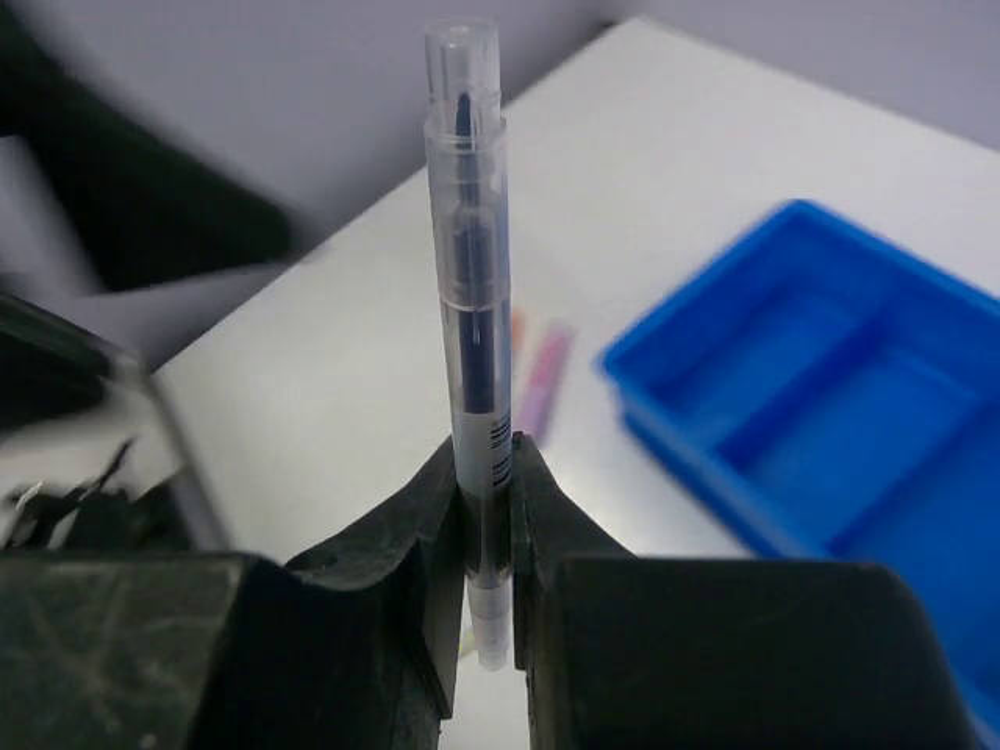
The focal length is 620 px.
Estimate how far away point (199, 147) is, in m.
0.592
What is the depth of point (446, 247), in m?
0.087
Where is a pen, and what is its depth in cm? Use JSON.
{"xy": [463, 132], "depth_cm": 7.8}
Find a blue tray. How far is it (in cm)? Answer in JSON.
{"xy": [814, 383], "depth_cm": 42.9}
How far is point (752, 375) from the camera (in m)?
0.463
